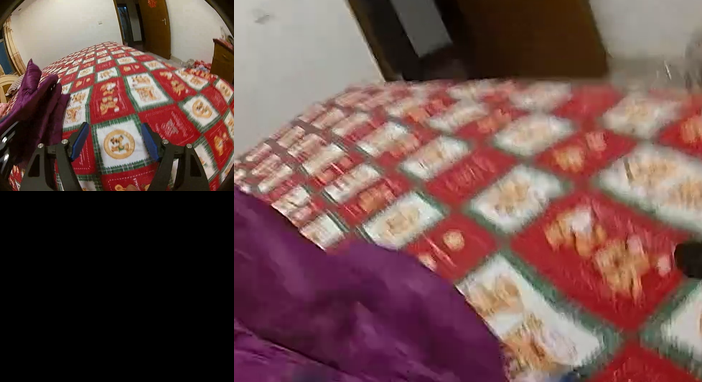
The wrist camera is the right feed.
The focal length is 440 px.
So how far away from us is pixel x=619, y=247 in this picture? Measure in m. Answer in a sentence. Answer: Measured from the camera, pixel x=619, y=247 is 0.312 metres away.
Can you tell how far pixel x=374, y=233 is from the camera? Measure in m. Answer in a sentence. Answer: Pixel x=374, y=233 lies at roughly 0.471 metres from the camera.
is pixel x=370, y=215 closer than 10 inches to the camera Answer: No
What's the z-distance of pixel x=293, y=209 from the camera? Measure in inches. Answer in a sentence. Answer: Pixel x=293, y=209 sits 25.0 inches from the camera.
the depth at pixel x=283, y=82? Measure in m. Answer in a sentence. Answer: Measured from the camera, pixel x=283, y=82 is 2.062 metres away.
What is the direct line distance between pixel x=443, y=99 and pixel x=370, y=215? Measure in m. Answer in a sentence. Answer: The direct distance between pixel x=443, y=99 and pixel x=370, y=215 works out to 0.346 metres.
